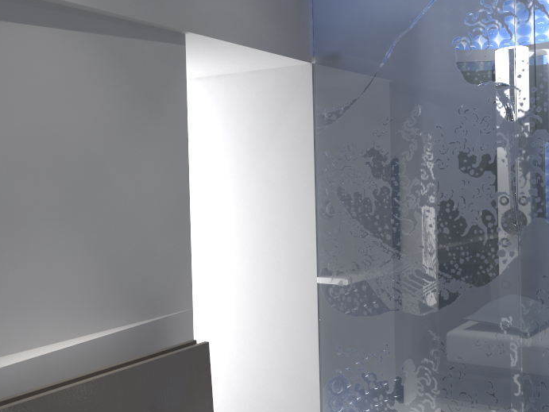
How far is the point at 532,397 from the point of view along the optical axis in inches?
118

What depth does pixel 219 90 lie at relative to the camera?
3944 millimetres

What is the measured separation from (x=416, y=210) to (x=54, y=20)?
5.93 ft

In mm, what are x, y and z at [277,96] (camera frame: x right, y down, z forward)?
(17, -581, 3723)

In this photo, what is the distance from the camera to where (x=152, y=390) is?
2.35 m

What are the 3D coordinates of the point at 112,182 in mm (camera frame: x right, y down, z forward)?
(-570, -84, 2496)

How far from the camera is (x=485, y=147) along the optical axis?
10.1 ft

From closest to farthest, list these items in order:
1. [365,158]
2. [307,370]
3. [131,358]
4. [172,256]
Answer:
[131,358] → [172,256] → [365,158] → [307,370]

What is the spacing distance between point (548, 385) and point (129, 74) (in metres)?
2.12

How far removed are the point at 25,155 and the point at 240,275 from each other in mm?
1889

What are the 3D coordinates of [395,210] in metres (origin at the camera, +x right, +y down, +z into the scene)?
(0.58, 0.02, 3.34)

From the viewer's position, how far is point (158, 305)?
106 inches

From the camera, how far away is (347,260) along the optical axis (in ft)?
11.5

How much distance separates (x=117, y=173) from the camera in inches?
99.1

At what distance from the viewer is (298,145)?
3.66 metres

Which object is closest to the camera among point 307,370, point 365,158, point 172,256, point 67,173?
point 67,173

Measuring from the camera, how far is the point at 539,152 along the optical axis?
2.93 m

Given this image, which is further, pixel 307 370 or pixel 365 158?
pixel 307 370

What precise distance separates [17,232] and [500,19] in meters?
2.15

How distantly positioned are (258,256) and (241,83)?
951mm

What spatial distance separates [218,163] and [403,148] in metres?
1.14

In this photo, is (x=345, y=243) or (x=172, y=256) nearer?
(x=172, y=256)
